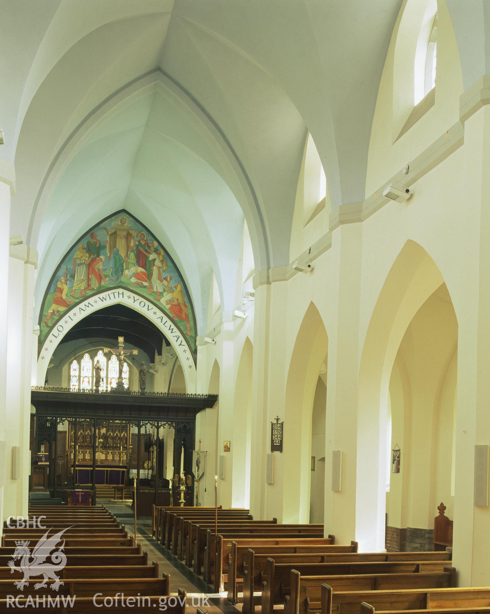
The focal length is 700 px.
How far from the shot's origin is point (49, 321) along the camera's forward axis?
70.5ft

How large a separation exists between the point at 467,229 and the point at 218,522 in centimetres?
734

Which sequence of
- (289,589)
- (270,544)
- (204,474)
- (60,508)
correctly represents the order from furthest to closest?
1. (204,474)
2. (60,508)
3. (270,544)
4. (289,589)

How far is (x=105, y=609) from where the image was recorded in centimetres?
526

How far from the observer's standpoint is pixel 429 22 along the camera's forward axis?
9664mm

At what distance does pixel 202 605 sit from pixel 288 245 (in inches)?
307

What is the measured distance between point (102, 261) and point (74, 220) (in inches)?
89.7

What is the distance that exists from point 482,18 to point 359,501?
6255mm

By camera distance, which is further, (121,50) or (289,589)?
(121,50)

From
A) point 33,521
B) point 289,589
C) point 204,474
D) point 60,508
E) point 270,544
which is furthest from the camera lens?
point 204,474

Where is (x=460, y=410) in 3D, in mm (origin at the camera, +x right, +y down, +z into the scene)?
(2110, 1009, 6863)

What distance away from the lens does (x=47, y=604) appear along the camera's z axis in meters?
5.29

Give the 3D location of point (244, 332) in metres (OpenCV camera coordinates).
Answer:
(-0.02, 0.65, 17.75)

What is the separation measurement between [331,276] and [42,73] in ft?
16.8

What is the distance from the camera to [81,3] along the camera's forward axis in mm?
9461

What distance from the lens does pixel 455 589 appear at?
5.76 m

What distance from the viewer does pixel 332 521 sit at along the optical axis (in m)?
10.0

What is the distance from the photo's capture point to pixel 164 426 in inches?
851

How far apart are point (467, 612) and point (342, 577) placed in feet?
4.25

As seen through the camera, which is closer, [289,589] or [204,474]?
[289,589]

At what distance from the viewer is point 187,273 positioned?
2225 cm

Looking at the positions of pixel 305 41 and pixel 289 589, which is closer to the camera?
pixel 289 589

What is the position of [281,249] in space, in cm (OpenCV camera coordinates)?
(73, -117, 1414)
